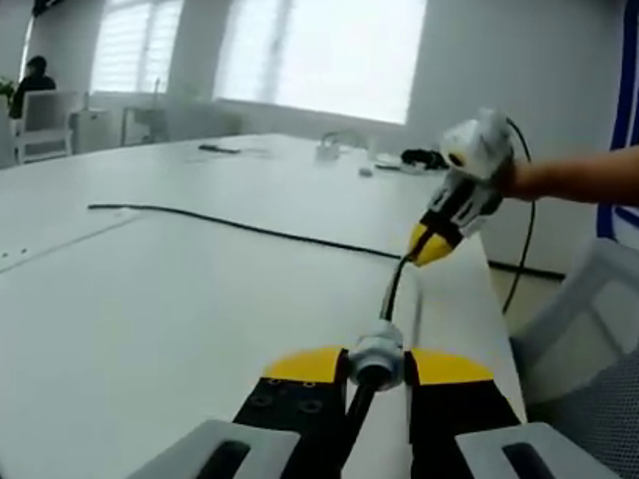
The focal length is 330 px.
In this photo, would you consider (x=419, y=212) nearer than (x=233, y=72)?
Yes

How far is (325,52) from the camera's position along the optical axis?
228.0cm

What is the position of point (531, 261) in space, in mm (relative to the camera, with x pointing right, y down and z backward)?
(1589, 207, -2136)

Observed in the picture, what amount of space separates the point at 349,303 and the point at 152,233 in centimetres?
32.2

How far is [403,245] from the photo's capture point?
567 mm

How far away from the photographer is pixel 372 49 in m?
2.144

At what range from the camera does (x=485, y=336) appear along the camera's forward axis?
0.329m

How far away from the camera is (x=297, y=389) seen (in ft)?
0.280

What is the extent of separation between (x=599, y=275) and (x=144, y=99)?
3900mm

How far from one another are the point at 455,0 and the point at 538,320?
2.423 m

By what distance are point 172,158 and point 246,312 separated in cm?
86.4

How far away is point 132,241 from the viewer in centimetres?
43.9

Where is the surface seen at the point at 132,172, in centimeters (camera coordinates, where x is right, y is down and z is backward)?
(-51.3, -16.1, -78.0)

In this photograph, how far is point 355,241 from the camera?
565mm

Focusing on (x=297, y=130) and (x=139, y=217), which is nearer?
(x=139, y=217)

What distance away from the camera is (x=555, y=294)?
0.288m

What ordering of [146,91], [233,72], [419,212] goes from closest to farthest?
[419,212] < [233,72] < [146,91]
